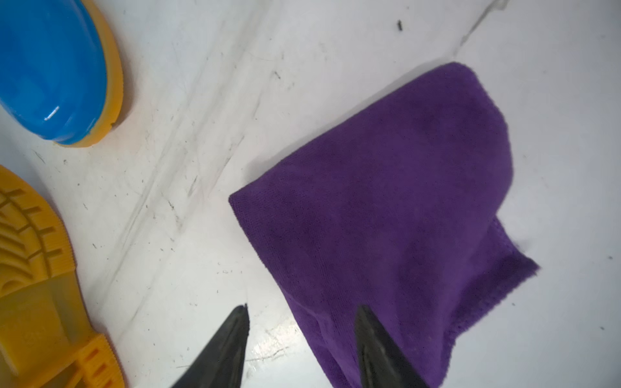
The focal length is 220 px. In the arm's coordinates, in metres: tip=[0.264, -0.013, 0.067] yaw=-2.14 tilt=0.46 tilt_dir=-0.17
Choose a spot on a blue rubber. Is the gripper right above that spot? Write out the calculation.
Blue rubber: at (52, 62)
Where the gripper would land: (319, 269)
Offset right in the image ≈ -0.154 m
Offset up in the image ≈ 0.120 m
Image right, in the arm's axes = (cos(yaw), sin(yaw)) = (cos(-2.14), sin(-2.14)) = (-0.539, -0.842)
Image up, in the arm's axes = (-sin(yaw), cos(yaw)) = (0.842, -0.539)
Move = offset right · image right + offset up · image up = -0.154 · (-0.539, -0.842) + 0.120 · (0.842, -0.539) = (0.184, 0.065) m
New position = tip + move = (0.264, -0.013) + (0.184, 0.065) = (0.448, 0.052) m
Distance to move = √(0.184² + 0.065²) = 0.195 m
Lined up (within 0.02 m)? 0.195 ≥ 0.02, so no
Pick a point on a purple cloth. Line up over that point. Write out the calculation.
Purple cloth: at (369, 222)
Where the gripper would land: (319, 269)
Offset right in the image ≈ 0.029 m
Offset up in the image ≈ 0.034 m
Image right, in the arm's axes = (cos(yaw), sin(yaw)) = (cos(-2.14), sin(-2.14)) = (-0.539, -0.842)
Image up, in the arm's axes = (-sin(yaw), cos(yaw)) = (0.842, -0.539)
Move = offset right · image right + offset up · image up = 0.029 · (-0.539, -0.842) + 0.034 · (0.842, -0.539) = (0.013, -0.043) m
New position = tip + move = (0.264, -0.013) + (0.013, -0.043) = (0.277, -0.056) m
Distance to move = √(0.013² + (-0.043)²) = 0.045 m
Already lined up (within 0.02 m)? 0.045 ≥ 0.02, so no
